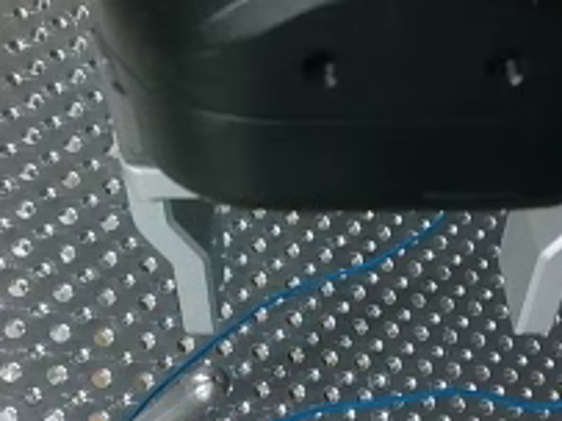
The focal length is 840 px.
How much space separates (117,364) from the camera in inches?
15.49

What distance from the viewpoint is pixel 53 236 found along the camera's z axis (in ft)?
1.336

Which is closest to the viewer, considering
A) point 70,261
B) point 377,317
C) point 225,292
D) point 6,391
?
point 6,391

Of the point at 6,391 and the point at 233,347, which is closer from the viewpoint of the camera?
the point at 6,391

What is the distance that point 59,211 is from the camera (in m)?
0.413

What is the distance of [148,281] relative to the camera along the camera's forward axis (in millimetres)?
417

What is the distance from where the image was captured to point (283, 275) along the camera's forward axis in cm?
45.1

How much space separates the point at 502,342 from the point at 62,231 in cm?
26.1

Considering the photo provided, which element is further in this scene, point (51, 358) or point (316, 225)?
point (316, 225)

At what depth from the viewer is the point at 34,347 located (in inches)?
15.01

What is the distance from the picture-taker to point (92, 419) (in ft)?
1.244

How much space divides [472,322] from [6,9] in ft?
1.008

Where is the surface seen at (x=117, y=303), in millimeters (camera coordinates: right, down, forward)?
(-79, 45, 406)

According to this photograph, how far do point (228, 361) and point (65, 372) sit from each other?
8.0 cm

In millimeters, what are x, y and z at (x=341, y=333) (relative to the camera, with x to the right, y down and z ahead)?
(33, 67, 451)

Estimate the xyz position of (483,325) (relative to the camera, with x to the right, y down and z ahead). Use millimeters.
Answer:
(120, 68, 494)

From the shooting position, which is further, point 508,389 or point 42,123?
point 508,389

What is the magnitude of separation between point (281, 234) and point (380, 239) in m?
0.064

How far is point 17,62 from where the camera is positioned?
43.8 centimetres

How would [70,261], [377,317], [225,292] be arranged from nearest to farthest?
[70,261], [225,292], [377,317]

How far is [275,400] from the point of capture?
419mm

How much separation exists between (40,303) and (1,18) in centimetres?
15.4

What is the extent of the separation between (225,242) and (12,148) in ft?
0.375
